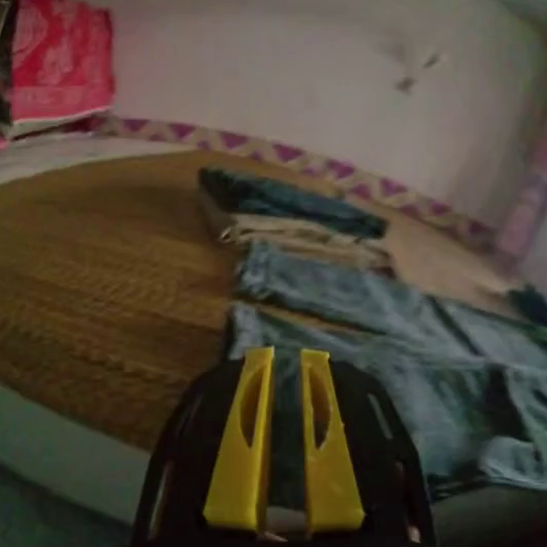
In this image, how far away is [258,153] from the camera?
1.911 meters

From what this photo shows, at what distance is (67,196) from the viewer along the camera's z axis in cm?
55.2

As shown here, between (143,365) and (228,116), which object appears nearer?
(143,365)

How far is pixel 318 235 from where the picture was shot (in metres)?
0.559

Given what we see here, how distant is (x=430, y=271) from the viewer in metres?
0.749

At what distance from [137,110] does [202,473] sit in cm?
233.8

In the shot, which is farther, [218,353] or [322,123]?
[322,123]

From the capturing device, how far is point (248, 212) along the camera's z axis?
50.7 centimetres

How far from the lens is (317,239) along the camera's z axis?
0.560 meters

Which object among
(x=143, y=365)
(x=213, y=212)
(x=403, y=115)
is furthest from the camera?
(x=403, y=115)

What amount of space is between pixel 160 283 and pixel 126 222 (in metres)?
0.211

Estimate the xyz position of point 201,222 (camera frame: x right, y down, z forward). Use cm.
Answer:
(-13.2, -9.6, 52.9)

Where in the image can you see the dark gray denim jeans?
(452, 370)

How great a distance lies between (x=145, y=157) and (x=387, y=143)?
1.468m

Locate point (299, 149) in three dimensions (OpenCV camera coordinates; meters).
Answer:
(0.160, -0.837, 1.879)

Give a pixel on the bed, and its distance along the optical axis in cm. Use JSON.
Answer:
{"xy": [52, 278], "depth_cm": 27.8}

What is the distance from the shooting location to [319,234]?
0.560 meters

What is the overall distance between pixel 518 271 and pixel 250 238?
2017 mm

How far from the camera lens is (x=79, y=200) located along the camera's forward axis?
538 mm
